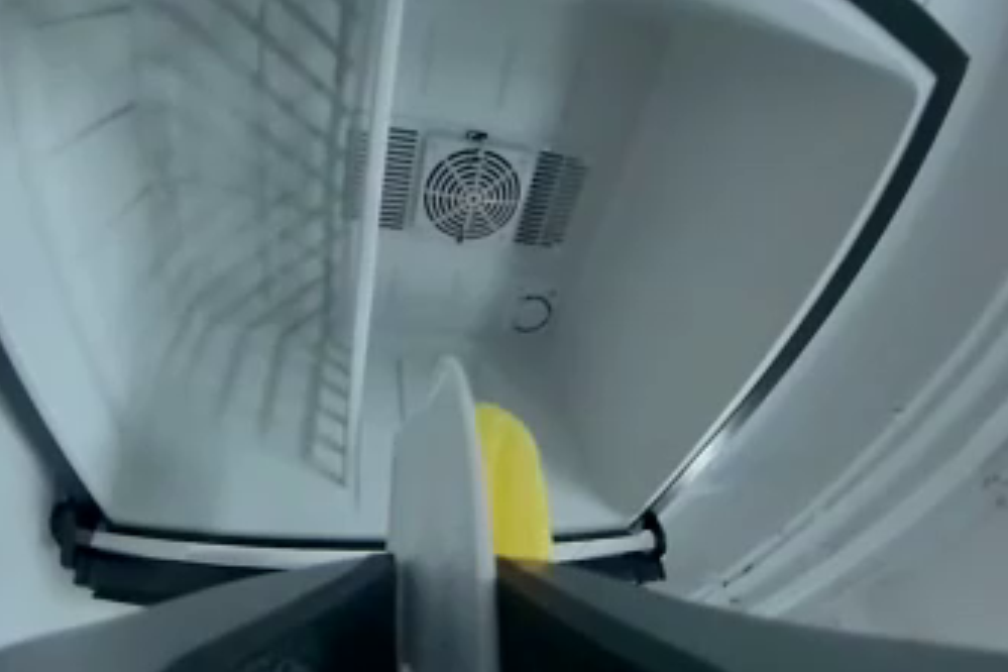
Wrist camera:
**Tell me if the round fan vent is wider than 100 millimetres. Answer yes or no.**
no

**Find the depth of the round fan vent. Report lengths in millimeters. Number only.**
361

